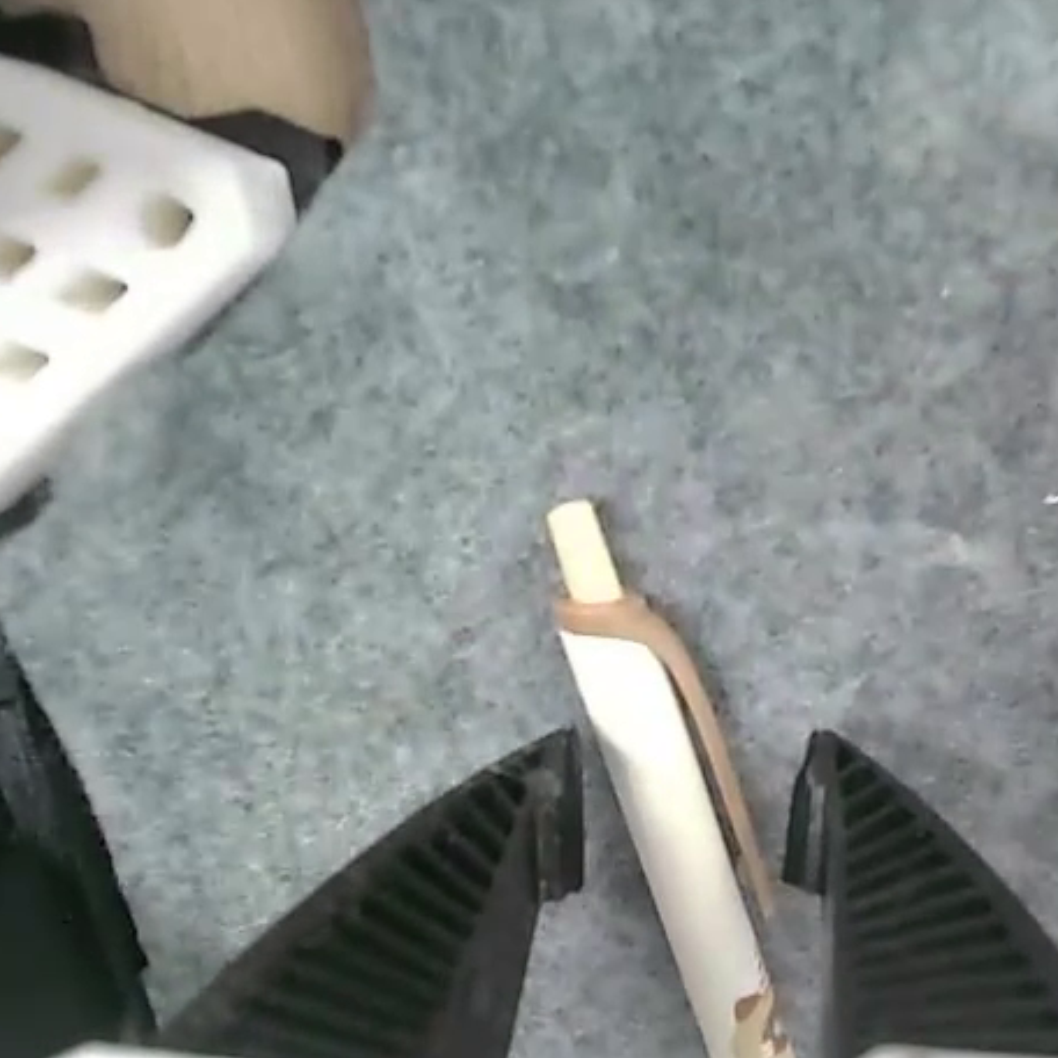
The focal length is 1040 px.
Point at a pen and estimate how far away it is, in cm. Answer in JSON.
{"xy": [625, 669], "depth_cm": 12.8}
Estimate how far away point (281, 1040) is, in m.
0.080
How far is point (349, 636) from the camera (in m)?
0.128
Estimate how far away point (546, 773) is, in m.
0.117
